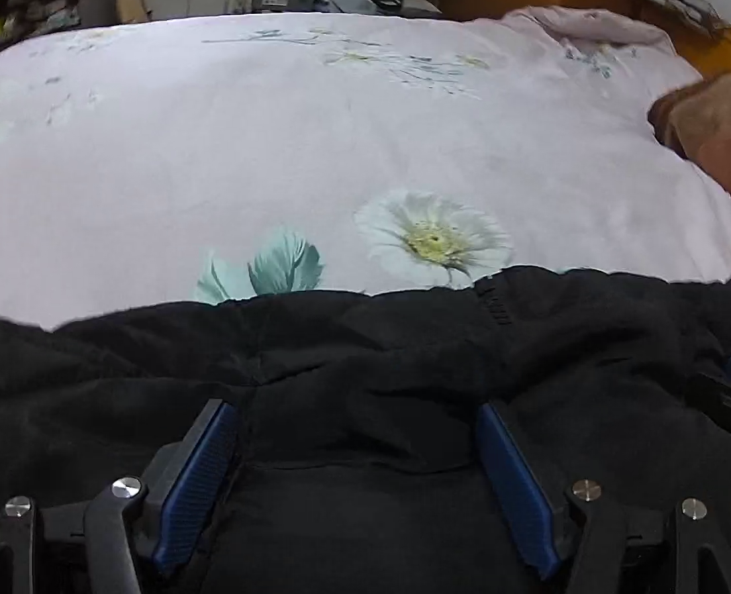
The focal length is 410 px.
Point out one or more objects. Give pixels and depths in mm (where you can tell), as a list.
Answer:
- pale pink floral cover (291, 122): 354 mm
- cluttered shelf (14, 2)
- large black quilted garment (291, 375): 138 mm

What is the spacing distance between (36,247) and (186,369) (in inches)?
6.86

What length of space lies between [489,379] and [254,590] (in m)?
0.099

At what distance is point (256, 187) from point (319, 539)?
9.76 inches

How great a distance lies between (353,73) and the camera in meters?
0.478

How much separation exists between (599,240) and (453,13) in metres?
1.646

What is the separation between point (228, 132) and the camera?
329 millimetres

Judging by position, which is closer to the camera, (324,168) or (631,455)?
(631,455)

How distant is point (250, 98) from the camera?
0.382 m

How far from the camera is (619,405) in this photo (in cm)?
12.9

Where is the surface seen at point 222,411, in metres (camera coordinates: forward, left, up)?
(0.107, 0.040, -0.032)

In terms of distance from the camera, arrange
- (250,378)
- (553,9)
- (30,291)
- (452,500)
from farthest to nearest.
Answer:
1. (553,9)
2. (30,291)
3. (250,378)
4. (452,500)

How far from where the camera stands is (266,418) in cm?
12.3

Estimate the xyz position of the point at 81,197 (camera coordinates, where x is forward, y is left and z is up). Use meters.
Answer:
(0.240, 0.208, 0.074)

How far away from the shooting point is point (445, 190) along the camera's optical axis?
0.318 metres

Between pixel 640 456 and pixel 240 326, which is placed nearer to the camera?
pixel 640 456

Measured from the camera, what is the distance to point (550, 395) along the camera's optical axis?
5.41 inches

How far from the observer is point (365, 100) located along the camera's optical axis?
16.44 inches
